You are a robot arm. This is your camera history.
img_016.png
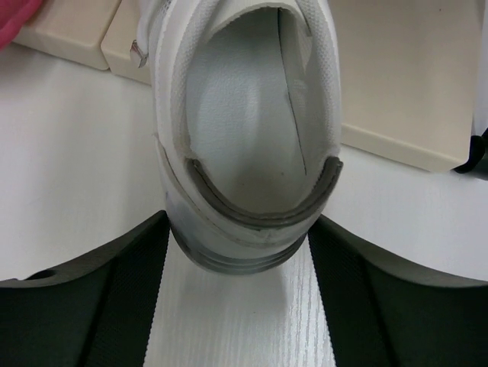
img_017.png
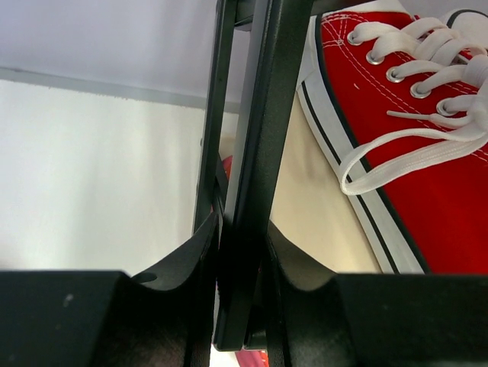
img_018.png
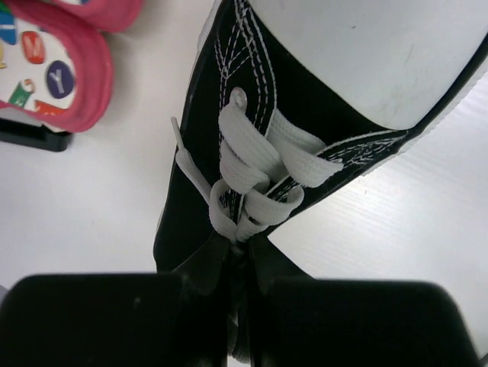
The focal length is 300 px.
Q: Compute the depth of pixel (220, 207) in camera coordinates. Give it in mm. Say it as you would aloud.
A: One hundred thirteen millimetres.
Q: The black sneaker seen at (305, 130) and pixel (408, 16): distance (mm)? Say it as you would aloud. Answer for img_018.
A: Thirty-nine millimetres.
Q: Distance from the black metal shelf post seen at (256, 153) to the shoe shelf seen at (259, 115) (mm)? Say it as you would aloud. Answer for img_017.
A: Thirteen millimetres.
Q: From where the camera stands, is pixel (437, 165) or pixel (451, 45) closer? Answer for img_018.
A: Pixel (451, 45).
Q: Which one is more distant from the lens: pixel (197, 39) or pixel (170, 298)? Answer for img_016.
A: Pixel (170, 298).
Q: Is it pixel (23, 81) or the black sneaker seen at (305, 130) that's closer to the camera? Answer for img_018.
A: The black sneaker seen at (305, 130).
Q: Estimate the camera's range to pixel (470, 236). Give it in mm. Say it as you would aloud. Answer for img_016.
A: One hundred ninety-five millimetres.
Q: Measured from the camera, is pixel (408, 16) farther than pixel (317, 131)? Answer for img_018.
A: No.
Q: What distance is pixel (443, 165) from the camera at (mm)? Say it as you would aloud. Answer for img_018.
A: Two hundred fifteen millimetres.
